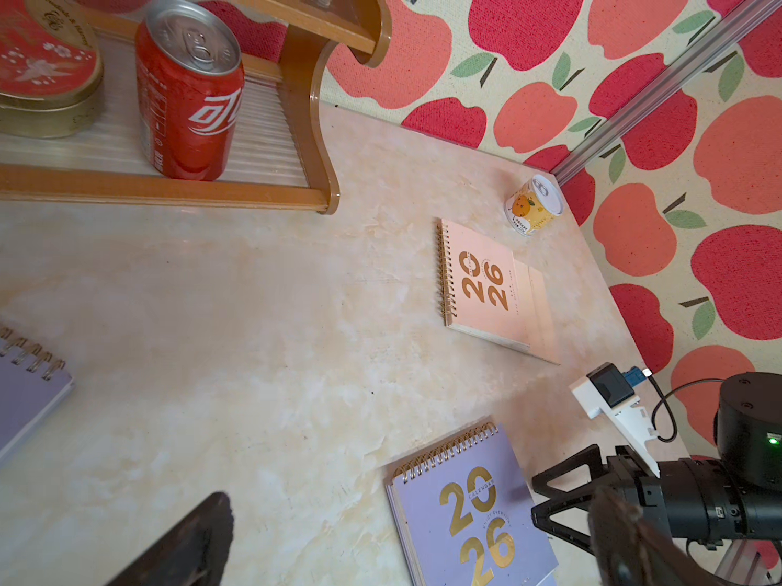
Give me the in-plane correction for aiming the gripper at the round red-lidded tin seen at (8, 57). [cm]
Answer: 26.4cm left, 12.2cm up.
In image terms, is the red can left of the end effector?
Answer: Yep.
After going 10cm forward, am I still short of the round red-lidded tin seen at (8, 57)?
Answer: Yep.
How much more must the gripper move forward for its fingers to be level with the red can in cm?
Answer: 19.8cm.
